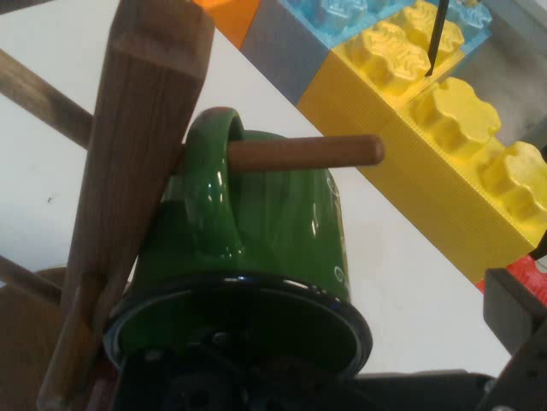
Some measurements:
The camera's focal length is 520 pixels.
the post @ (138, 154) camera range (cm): 13.9
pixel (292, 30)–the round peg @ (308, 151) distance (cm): 73.5
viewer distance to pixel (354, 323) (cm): 16.2
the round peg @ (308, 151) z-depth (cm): 14.5
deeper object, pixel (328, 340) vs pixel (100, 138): pixel (328, 340)
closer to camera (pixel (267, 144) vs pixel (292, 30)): pixel (267, 144)
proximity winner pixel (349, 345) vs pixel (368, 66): pixel (349, 345)
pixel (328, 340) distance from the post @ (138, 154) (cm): 9.4
